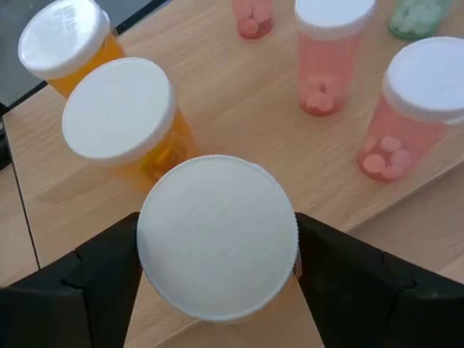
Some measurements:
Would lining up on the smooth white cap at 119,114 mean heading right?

no

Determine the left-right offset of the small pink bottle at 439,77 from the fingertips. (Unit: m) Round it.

Close to 0.06 m to the right.

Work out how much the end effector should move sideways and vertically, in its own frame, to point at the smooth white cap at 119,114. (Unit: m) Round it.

It's 0.03 m to the left and 0.04 m up in the gripper's frame.

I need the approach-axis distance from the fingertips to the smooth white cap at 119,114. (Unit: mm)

It's 16 mm.

